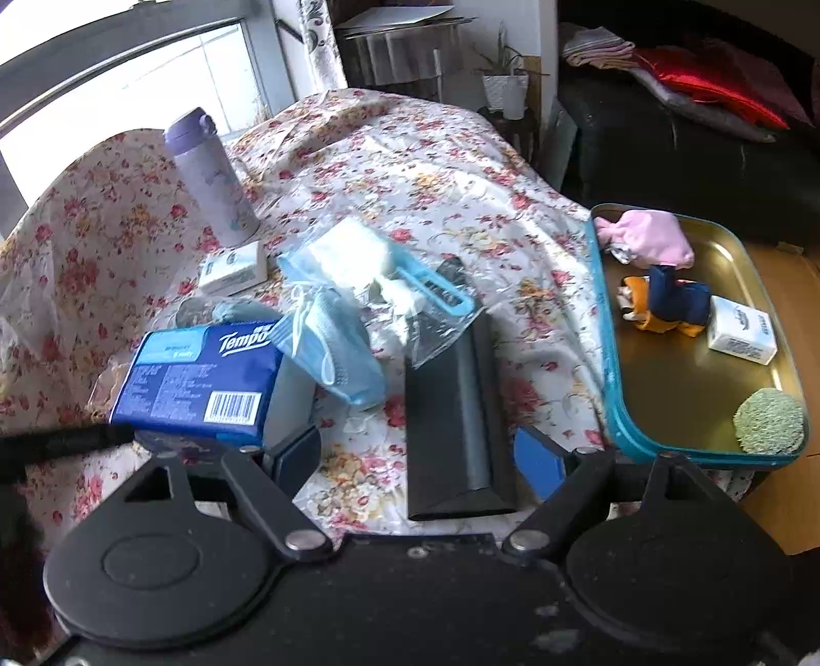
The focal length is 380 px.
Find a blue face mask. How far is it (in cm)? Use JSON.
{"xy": [323, 336], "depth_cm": 20.6}
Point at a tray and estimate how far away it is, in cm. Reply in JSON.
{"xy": [673, 394], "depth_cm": 25.4}
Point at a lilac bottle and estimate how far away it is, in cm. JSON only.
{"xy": [206, 169], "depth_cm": 35.6}
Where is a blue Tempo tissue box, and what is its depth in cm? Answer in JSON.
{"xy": [223, 382], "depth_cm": 21.8}
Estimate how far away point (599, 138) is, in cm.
75.3
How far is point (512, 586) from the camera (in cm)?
5.0
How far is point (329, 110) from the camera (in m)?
0.617
